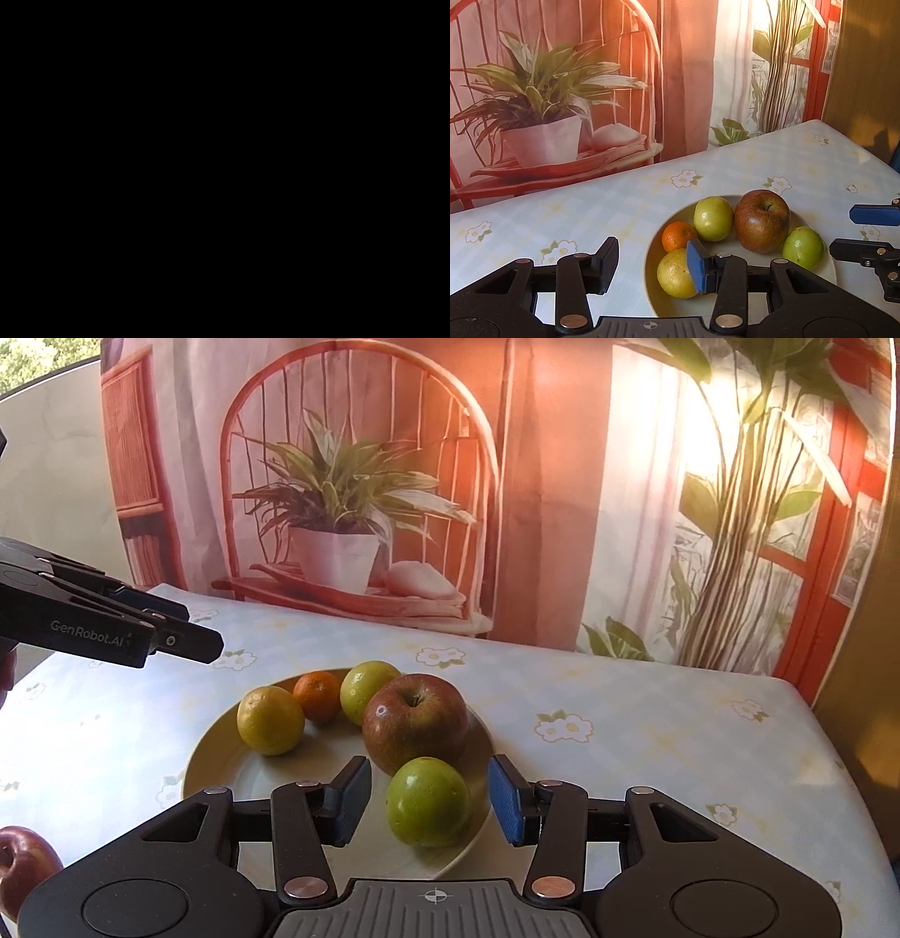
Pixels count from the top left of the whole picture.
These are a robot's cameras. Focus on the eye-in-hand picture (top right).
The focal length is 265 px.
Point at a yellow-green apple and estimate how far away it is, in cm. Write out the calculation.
Position in the image: (713, 218)
Edges: (713, 196), (713, 241)
Apparent size = 241 − 196 = 45 px
Physical size ≈ 4.7 cm
Distance = focal length × physical size / apparent size = 265 × 4.7 / 45 = 27.7 cm
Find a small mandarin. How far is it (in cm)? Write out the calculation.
Position in the image: (678, 235)
Edges: (661, 239), (695, 230)
Apparent size = √((695 − 661)² + (239 − 230)²) = 35 px
Physical size ≈ 3.6 cm
Distance = focal length × physical size / apparent size = 265 × 3.6 / 35 = 27.3 cm
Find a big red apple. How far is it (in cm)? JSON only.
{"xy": [762, 221], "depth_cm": 23.4}
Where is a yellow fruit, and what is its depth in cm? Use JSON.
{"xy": [674, 276], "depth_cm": 21.1}
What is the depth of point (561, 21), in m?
0.32
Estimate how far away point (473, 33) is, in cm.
27.3
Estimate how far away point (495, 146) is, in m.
0.40
